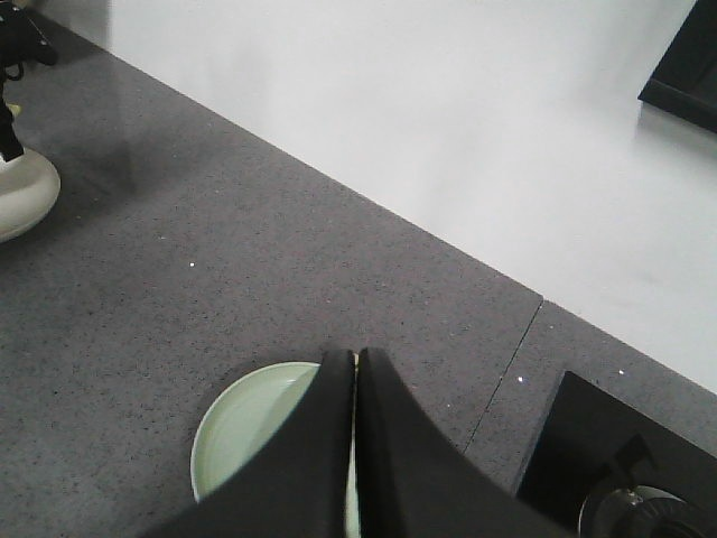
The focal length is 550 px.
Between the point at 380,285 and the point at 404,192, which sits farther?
the point at 404,192

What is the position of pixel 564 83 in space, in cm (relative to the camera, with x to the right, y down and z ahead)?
(22.3, -18.3, 60.7)

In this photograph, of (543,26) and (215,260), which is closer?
(543,26)

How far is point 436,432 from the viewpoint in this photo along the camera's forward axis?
0.081m

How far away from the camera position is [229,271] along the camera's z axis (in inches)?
26.28

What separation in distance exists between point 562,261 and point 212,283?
439 mm

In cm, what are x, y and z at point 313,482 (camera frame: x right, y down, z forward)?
(-0.6, 2.8, 6.7)

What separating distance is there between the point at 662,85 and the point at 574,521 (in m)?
0.410

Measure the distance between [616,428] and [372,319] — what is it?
0.967ft

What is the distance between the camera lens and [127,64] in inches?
37.55

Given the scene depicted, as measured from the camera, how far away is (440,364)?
637 millimetres

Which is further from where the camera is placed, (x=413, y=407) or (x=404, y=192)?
(x=404, y=192)

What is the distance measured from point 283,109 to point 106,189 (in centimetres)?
27.5

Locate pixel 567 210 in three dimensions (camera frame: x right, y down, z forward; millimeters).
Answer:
(253, -50, 675)

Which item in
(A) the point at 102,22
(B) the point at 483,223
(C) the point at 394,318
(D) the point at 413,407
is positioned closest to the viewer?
(D) the point at 413,407

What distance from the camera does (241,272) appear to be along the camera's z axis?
0.671 metres

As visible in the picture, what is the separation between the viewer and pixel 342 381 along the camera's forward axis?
0.099 metres

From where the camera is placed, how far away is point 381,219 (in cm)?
80.3

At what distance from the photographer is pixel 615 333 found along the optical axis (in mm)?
727

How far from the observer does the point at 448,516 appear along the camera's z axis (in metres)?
0.061

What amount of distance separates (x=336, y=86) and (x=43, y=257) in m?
0.421

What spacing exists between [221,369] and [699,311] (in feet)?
1.797

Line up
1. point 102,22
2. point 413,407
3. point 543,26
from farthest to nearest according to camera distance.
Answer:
point 102,22, point 543,26, point 413,407
